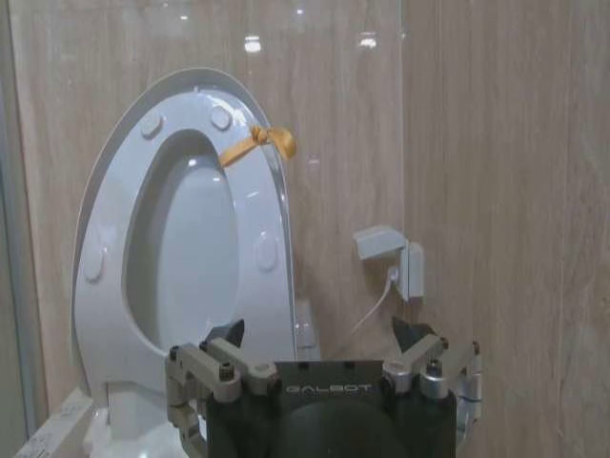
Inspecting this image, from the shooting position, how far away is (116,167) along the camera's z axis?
562 millimetres

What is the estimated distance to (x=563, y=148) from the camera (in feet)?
0.980

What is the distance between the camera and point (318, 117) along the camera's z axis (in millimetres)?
804

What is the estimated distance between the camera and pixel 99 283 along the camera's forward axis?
512mm

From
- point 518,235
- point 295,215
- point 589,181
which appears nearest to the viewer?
point 589,181

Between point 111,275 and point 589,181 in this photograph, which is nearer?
point 589,181

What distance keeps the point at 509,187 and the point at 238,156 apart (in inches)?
15.94

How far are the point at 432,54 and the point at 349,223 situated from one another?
1.115ft

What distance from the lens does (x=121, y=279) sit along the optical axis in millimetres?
515

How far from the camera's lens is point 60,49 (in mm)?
823

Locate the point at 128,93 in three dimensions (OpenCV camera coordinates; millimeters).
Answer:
(-485, -281, 824)

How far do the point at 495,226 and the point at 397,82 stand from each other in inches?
18.50

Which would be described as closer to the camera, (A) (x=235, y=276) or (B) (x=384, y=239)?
(A) (x=235, y=276)

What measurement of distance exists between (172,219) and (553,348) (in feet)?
1.925

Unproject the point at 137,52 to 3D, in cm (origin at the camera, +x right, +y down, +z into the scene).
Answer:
(-45.7, -36.0, 82.0)

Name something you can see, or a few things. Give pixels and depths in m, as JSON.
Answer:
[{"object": "toilet lid", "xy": [96, 192], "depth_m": 0.562}]

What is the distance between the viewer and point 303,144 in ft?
2.649

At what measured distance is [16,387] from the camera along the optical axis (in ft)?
2.642
